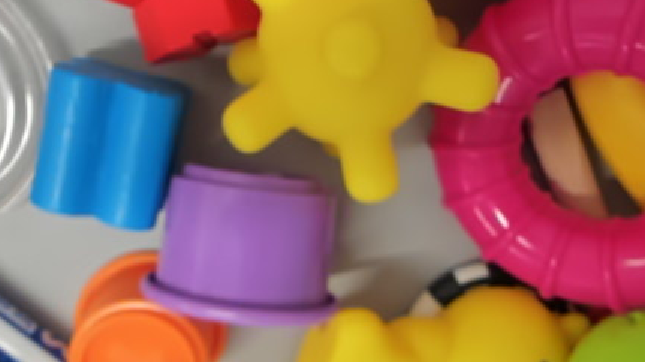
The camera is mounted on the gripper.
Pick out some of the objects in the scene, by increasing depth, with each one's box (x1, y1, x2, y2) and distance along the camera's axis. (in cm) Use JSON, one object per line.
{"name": "purple stacking cup", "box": [142, 165, 337, 326], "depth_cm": 19.9}
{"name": "blue plastic block", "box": [31, 58, 187, 230], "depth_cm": 20.9}

